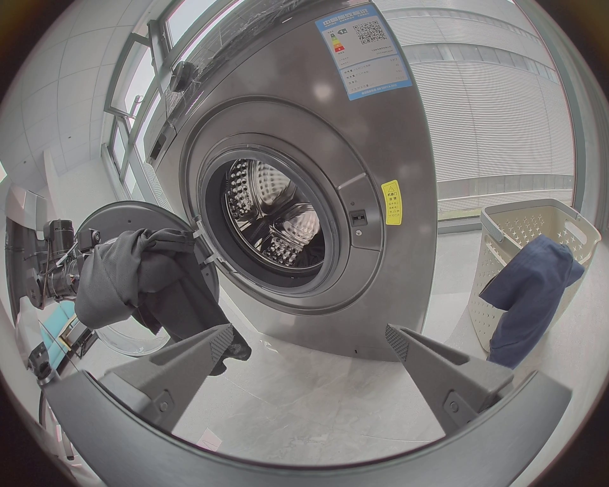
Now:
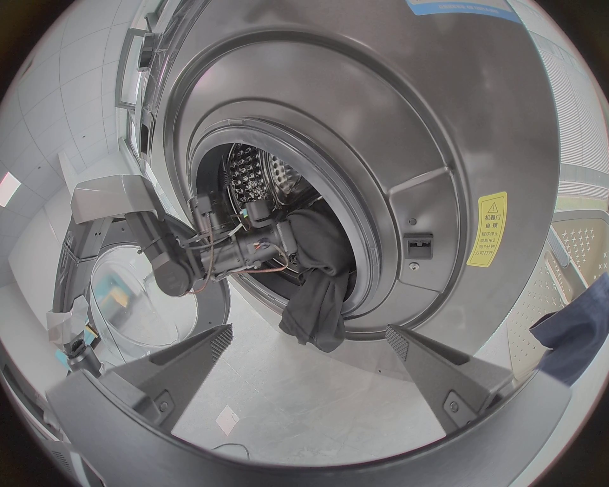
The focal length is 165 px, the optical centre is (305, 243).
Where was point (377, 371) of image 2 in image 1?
[354, 353]
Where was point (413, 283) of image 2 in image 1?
[361, 246]
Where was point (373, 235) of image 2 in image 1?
[332, 214]
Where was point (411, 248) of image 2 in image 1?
[355, 220]
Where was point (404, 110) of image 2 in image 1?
[342, 146]
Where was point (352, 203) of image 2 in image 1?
[319, 195]
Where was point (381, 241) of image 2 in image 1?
[337, 218]
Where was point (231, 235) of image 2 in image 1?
moved
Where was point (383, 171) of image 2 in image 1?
[334, 177]
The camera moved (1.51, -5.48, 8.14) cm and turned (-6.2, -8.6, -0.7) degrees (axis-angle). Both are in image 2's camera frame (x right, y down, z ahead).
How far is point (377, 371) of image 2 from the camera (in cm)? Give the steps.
Match in image 1: (354, 353)
Lens distortion: too large to triangulate
Estimated depth ≈ 34.6 cm
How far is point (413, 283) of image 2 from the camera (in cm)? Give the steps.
Match in image 1: (361, 246)
Lens distortion: too large to triangulate
Estimated depth ≈ 13.1 cm
